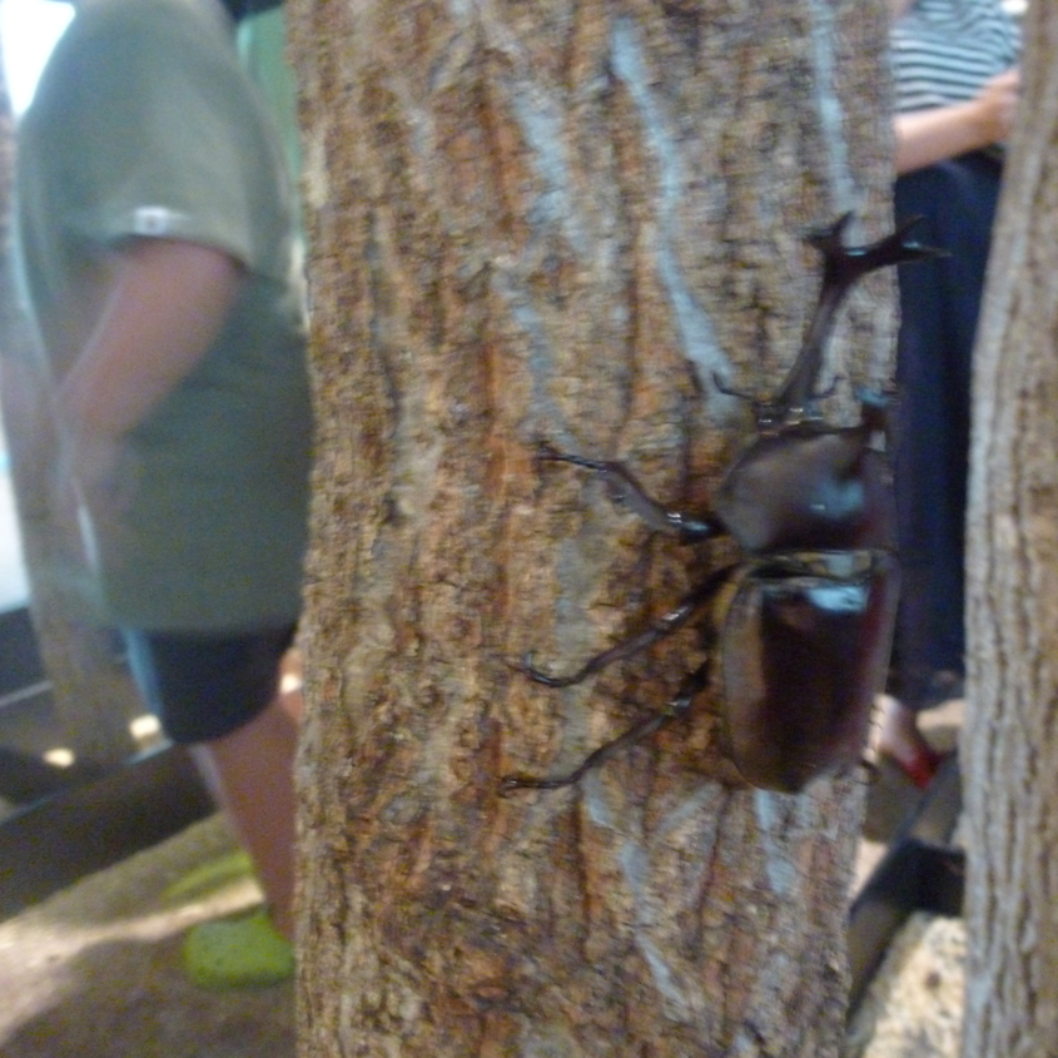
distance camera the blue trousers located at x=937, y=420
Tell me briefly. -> In this image, the depth of the blue trousers located at x=937, y=420 is roughly 2.09 meters.
